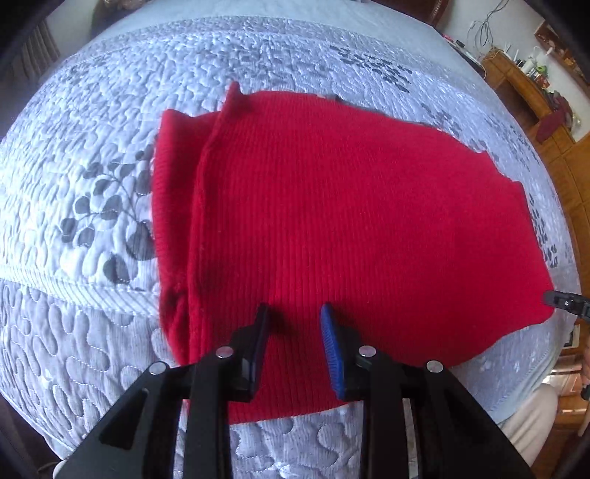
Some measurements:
Does pixel [162, 139] lie beyond 3 inches of the camera?
Answer: Yes
Give the depth of pixel [375, 341] relative to the camera. (in inches)
Answer: 4.9 inches
Now find how far pixel [162, 139] is from pixel [162, 219]. (in inches)
Answer: 2.8 inches
